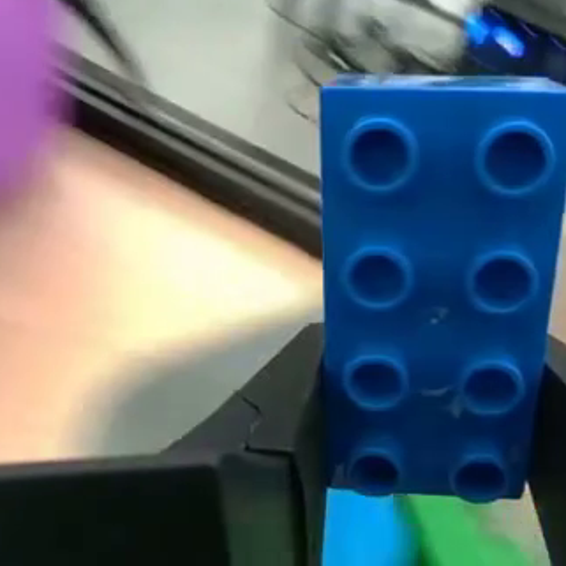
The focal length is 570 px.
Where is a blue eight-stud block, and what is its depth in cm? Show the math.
Location: (445, 284)
Edge pixels: (325, 286), (551, 291)
Apparent size = √((551 − 325)² + (291 − 286)²) = 226 px
True size ≈ 3.3 cm
Depth = focal length × true size / apparent size = 570 × 3.3 / 226 = 8.3 cm
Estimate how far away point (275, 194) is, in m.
0.282
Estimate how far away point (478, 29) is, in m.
1.995
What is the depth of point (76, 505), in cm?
3.4
